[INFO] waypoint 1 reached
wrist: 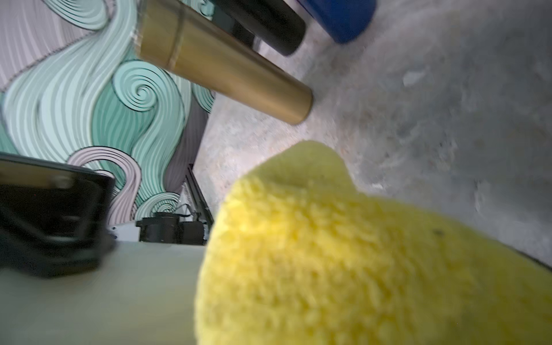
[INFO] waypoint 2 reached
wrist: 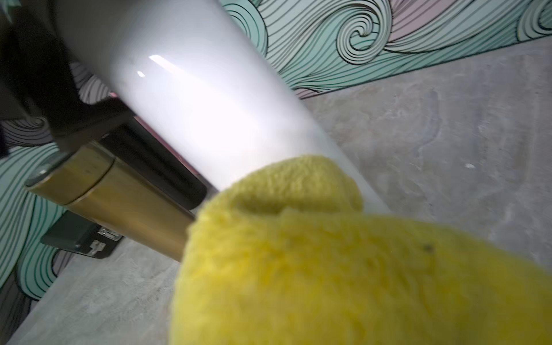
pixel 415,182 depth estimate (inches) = 11
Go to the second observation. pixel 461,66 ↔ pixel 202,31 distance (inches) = 21
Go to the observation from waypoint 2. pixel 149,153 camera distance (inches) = 13
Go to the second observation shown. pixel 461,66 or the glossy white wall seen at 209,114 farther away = pixel 461,66
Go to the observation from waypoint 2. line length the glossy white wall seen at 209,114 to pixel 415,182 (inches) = 12
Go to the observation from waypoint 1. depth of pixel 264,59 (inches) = 10
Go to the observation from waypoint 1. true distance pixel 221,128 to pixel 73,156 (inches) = 17
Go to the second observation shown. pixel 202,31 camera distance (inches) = 3
